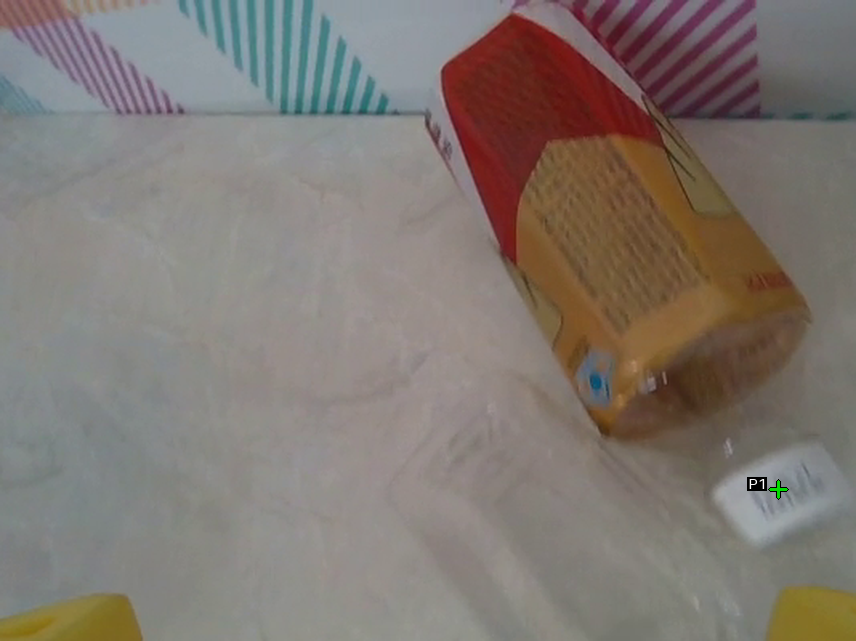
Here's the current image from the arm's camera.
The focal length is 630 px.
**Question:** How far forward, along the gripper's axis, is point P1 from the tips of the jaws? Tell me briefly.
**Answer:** Around 5.7 centimetres to go.

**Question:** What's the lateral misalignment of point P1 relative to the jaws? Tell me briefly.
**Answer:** About 7.9 centimetres right.

